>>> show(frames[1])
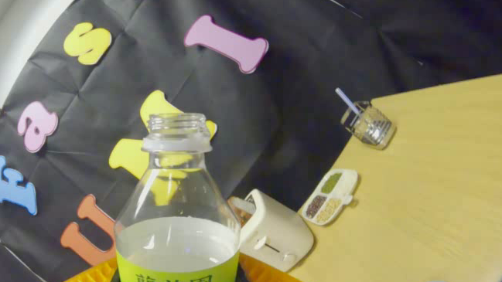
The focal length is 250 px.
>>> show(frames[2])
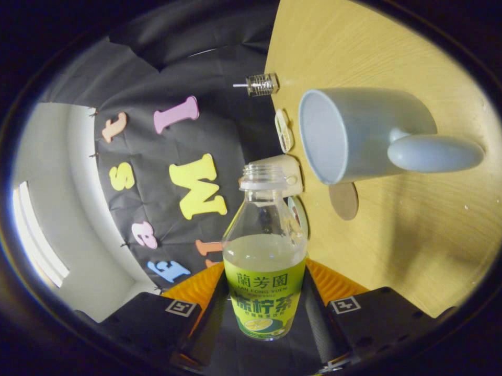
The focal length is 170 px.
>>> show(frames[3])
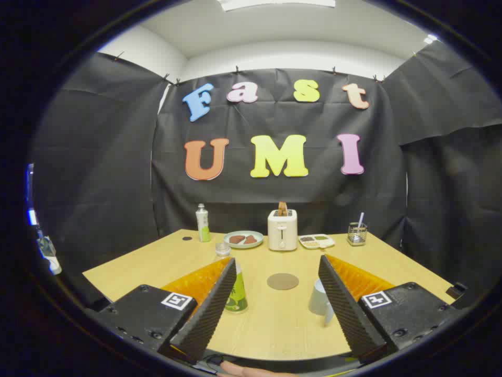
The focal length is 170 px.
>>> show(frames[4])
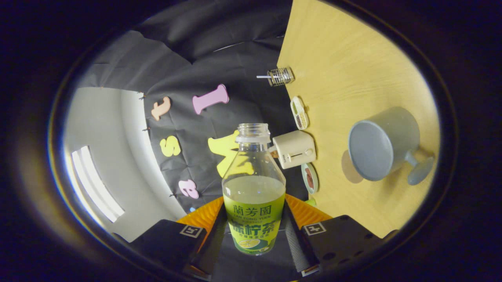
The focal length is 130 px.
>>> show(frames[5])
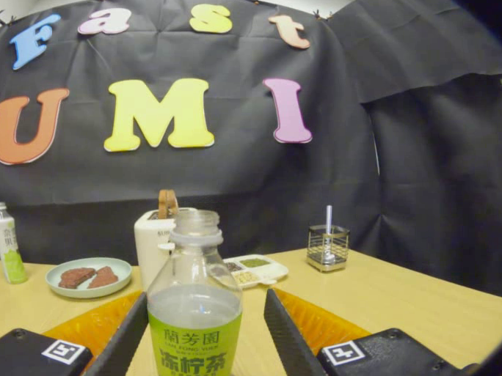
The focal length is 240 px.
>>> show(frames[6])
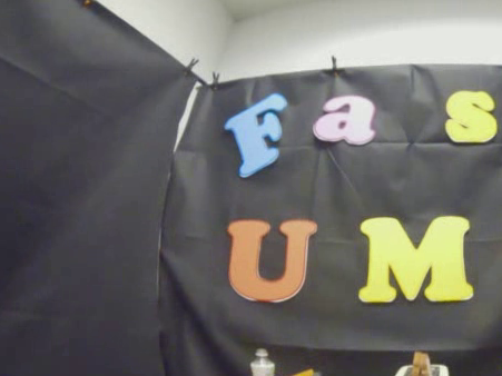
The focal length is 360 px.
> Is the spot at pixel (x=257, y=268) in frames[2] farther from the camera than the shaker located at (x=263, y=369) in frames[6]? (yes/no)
No
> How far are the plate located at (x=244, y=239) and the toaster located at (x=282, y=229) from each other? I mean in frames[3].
0.23 m
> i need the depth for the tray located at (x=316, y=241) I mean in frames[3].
0.68 m
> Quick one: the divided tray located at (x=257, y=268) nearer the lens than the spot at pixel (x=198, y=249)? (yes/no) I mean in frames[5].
No
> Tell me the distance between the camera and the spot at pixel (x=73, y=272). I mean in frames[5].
0.38 m
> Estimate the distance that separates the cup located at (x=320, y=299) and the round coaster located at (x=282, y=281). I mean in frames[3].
0.18 m
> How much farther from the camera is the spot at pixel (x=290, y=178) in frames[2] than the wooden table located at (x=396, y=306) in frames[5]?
0.18 m
